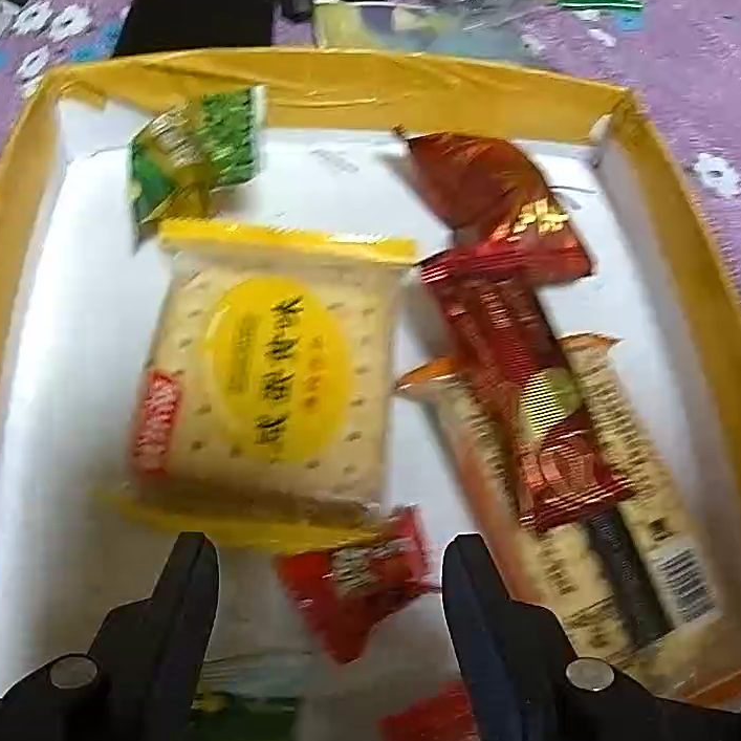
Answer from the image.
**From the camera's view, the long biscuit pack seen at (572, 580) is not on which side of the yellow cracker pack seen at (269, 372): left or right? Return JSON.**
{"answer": "left"}

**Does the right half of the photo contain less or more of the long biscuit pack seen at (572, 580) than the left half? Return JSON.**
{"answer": "more"}

